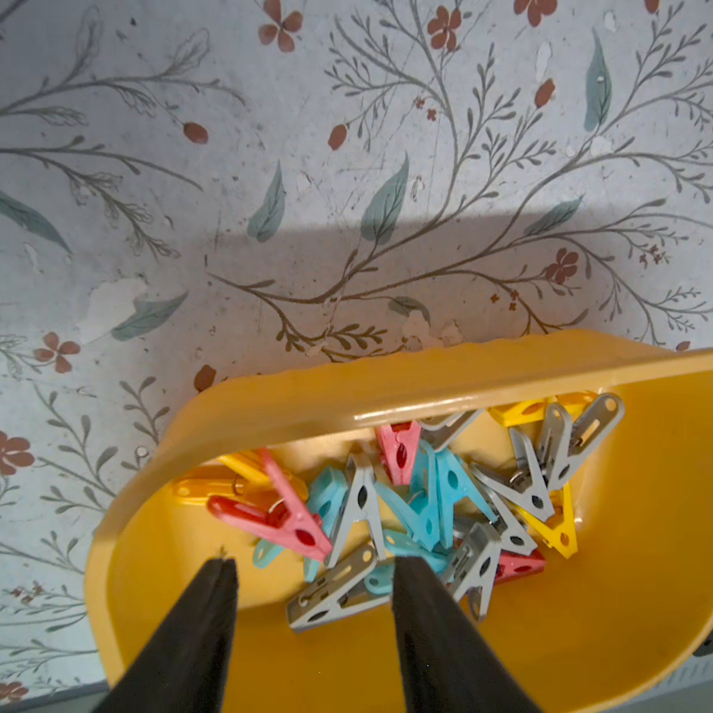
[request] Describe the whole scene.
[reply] A yellow plastic container holds a jumble of clothespins in red, grey, turquoise and yellow. It sits on a pale surface patterned with leafy branches and small reddish flowers, which looks worn in places. Two dark gripper fingers reach in from the bottom of the view.
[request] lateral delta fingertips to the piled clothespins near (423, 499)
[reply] right by 1.9 inches
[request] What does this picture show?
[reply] It shows a gripper's dark fingers over a yellow bin of colourful clothespins, set on a floral-patterned surface.
